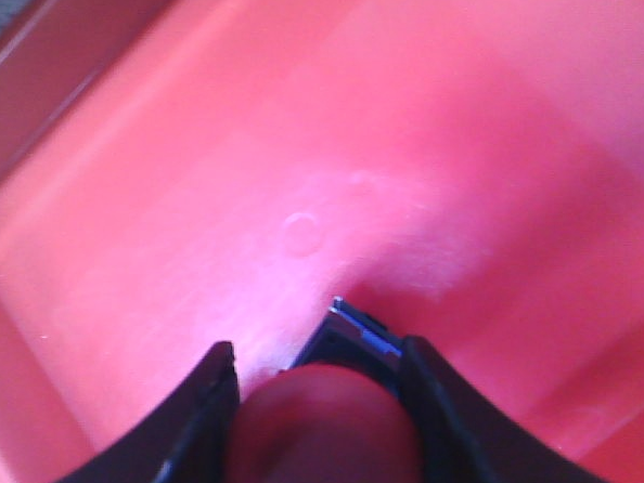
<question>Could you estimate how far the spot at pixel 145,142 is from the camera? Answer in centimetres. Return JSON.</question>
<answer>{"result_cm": 20.2}</answer>
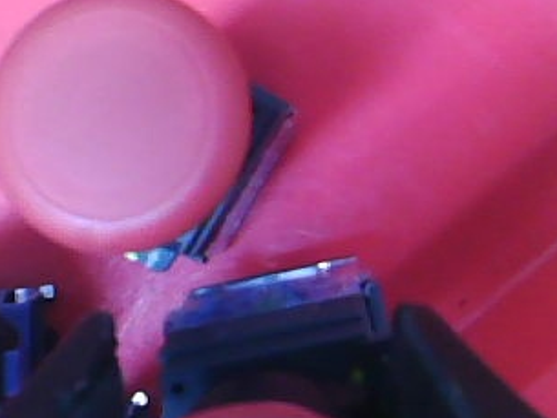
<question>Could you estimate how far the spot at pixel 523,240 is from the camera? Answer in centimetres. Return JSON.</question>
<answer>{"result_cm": 19.4}</answer>
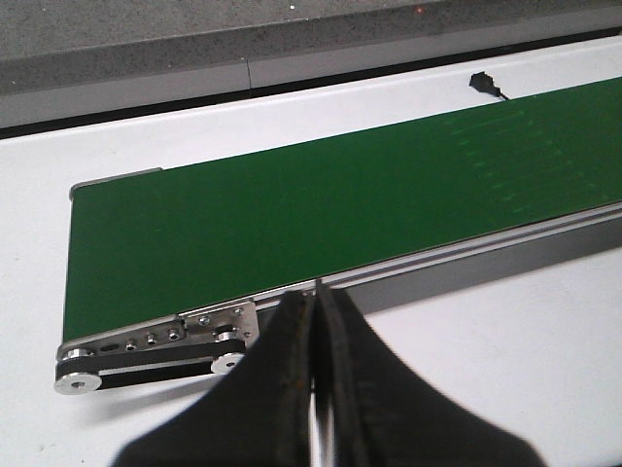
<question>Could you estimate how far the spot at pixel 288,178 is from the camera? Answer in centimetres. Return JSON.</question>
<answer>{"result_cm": 42.3}</answer>
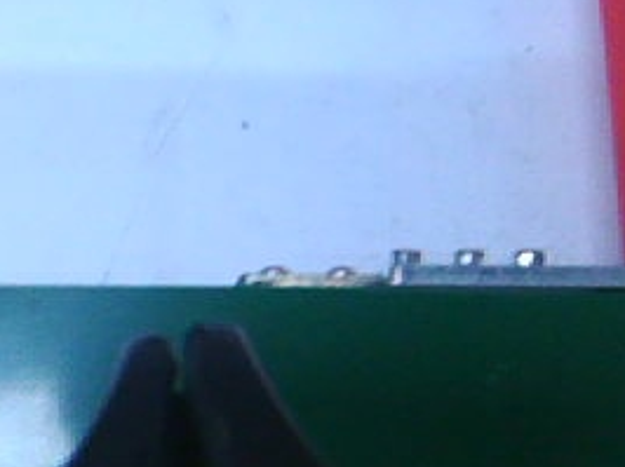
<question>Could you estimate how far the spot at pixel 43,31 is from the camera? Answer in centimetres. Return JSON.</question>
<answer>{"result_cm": 33.2}</answer>
